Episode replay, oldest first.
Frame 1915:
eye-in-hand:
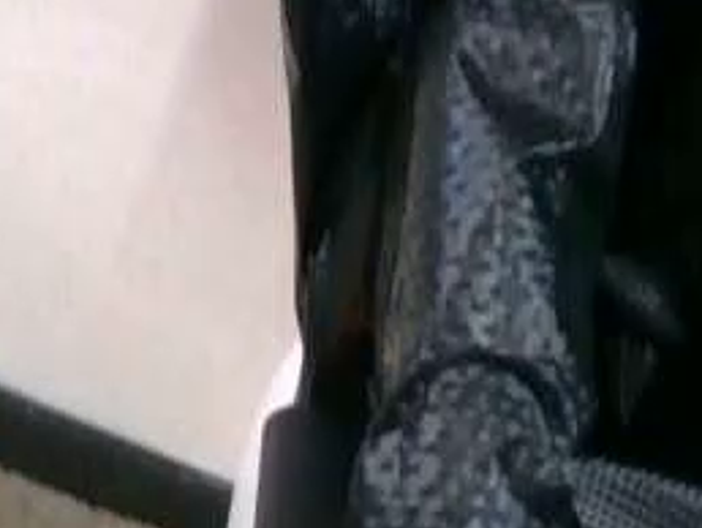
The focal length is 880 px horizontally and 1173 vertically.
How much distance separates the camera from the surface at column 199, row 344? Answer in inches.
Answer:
~19.9 inches
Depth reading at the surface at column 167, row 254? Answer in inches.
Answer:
~18.5 inches
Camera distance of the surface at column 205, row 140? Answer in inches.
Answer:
~17.1 inches
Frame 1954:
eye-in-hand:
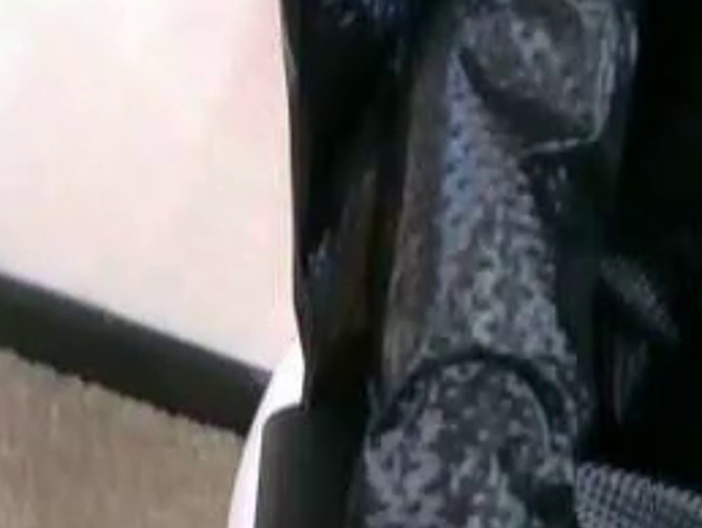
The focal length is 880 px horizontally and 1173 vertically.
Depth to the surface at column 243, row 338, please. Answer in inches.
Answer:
~21.4 inches
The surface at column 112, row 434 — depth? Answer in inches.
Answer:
~21.3 inches
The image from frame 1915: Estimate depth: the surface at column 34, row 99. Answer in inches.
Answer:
~16.2 inches
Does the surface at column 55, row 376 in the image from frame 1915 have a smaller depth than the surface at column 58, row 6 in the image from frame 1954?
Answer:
No
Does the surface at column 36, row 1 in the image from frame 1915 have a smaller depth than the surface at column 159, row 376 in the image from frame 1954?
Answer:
Yes
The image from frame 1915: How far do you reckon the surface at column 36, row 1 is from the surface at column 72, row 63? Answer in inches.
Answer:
~1.0 inches
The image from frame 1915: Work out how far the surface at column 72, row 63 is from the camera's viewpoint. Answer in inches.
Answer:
~15.9 inches
